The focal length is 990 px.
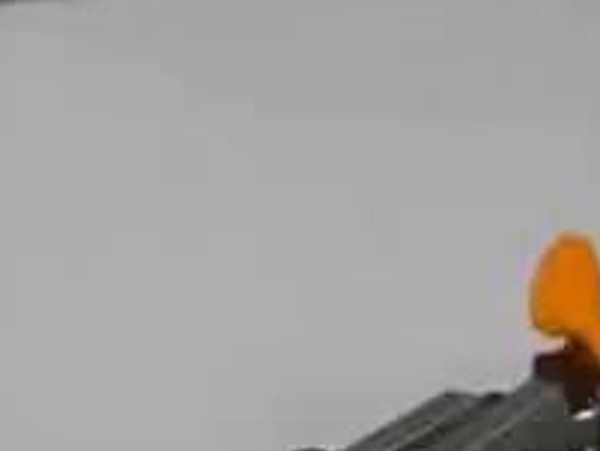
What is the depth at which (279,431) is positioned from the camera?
30.5 cm

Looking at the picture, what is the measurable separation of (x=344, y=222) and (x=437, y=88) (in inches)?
4.27

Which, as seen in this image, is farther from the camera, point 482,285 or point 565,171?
point 565,171

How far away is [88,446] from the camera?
31.7cm

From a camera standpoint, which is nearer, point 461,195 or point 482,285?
point 482,285

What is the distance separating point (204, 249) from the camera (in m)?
0.39

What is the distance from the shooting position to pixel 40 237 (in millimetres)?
416

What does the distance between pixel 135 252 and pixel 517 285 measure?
0.15 m

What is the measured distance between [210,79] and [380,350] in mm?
225

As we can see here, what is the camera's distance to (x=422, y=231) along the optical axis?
37.2 cm

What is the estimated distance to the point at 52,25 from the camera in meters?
0.59

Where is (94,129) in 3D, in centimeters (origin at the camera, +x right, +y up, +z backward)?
(-9.0, 4.5, -48.4)

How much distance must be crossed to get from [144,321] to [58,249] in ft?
0.21

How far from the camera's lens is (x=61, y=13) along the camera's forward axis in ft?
1.99

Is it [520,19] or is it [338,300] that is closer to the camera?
[338,300]

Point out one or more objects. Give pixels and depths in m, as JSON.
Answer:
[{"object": "worktop", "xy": [186, 222], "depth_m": 0.407}]

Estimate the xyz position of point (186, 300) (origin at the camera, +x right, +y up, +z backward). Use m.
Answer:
(-0.037, -0.025, -0.366)

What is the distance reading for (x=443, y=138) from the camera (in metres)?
0.42
